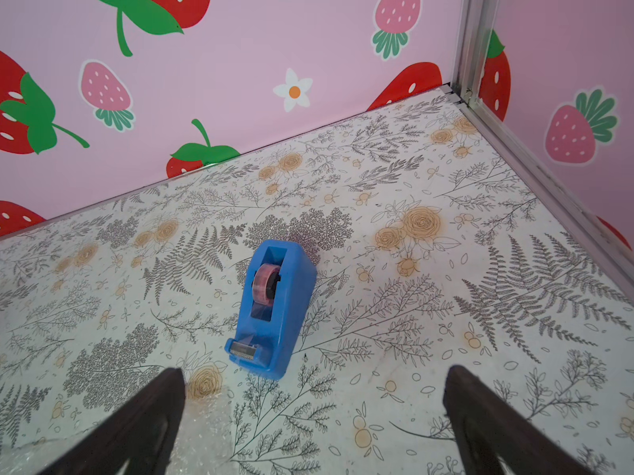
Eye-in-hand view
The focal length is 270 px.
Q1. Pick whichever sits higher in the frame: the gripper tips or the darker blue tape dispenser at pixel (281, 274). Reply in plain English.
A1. The darker blue tape dispenser at pixel (281, 274) is higher in the frame.

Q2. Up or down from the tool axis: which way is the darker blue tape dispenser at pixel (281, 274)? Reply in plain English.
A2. The gripper should go down.

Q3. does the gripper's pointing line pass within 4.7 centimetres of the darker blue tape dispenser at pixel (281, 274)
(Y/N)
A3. N

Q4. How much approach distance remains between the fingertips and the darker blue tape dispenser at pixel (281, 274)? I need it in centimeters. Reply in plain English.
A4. About 14.8 centimetres, forward only.

